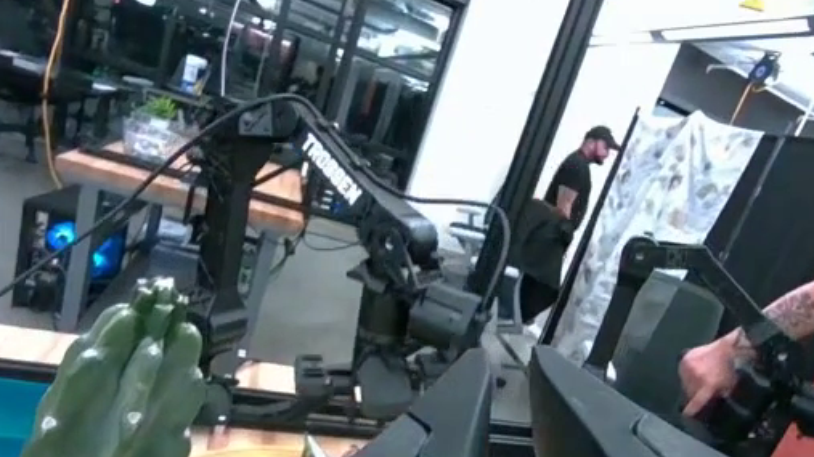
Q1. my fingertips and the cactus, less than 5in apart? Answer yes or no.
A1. No

